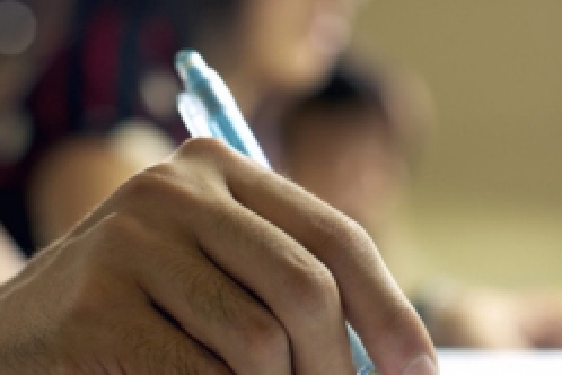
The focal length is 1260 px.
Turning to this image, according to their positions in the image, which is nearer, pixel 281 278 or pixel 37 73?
pixel 281 278

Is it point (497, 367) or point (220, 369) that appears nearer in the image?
point (220, 369)

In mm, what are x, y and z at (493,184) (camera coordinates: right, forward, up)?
(487, 2902, 8)

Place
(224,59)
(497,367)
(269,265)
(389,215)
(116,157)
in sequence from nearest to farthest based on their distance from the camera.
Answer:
(269,265) → (497,367) → (116,157) → (224,59) → (389,215)

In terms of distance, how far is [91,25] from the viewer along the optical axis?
113 cm

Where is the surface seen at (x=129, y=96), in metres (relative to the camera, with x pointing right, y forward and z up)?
(-0.13, 1.06, 0.08)

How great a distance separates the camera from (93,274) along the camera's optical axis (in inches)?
15.8

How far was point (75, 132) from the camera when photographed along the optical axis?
106 centimetres

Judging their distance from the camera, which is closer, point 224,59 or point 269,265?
point 269,265

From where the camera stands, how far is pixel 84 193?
1024 mm

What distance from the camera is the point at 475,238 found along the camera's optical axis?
9.66ft

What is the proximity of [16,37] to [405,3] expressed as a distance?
85 cm

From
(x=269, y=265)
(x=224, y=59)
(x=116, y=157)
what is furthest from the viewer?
(x=224, y=59)

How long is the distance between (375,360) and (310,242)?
1.7 inches

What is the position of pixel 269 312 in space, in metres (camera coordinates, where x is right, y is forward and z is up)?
(0.00, 0.39, -0.04)

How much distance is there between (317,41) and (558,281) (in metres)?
1.72

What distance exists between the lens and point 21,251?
119 centimetres

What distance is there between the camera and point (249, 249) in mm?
388

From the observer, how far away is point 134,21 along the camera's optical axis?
1129 mm

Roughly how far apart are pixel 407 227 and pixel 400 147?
30.1 inches

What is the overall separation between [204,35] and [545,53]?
1645 mm

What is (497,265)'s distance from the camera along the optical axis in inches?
117

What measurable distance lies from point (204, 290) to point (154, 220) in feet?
0.09
